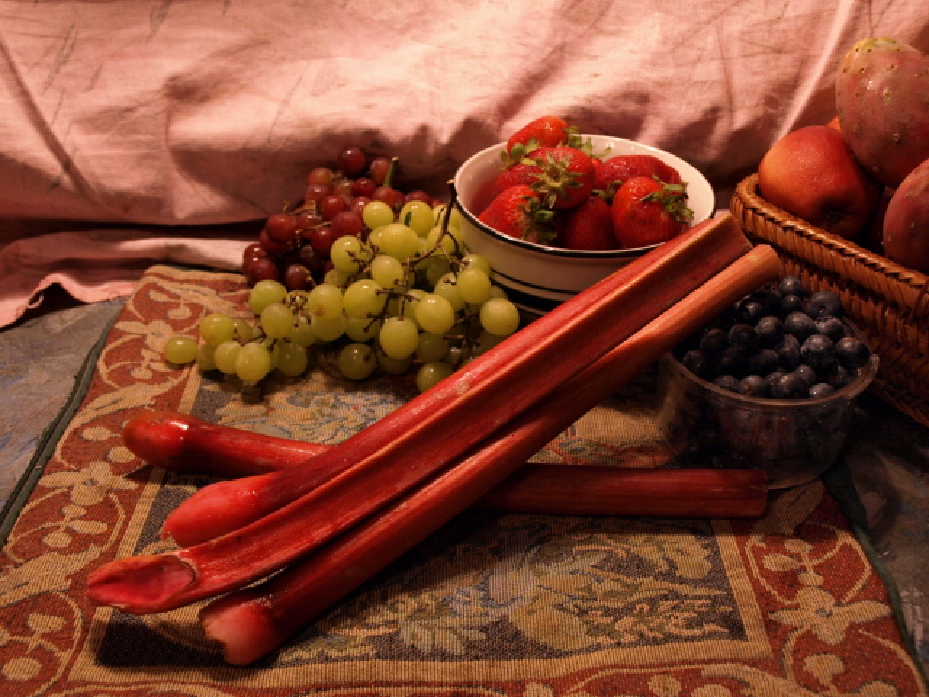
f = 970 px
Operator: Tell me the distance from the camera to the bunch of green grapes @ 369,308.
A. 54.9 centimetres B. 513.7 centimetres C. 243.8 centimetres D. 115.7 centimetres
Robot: A.
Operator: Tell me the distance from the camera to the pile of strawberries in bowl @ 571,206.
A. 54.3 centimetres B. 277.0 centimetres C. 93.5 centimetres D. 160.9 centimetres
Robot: A.
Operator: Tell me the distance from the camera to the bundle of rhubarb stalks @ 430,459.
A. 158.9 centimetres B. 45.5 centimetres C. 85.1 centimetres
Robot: B.
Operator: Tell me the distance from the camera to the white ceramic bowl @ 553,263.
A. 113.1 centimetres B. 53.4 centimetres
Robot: B.
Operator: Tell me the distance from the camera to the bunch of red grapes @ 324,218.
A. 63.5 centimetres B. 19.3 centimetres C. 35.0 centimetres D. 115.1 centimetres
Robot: A.
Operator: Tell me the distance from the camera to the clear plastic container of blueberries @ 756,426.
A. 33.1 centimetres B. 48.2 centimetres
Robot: B.
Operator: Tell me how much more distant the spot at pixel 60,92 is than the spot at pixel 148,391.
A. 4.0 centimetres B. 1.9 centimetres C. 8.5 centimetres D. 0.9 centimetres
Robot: C.
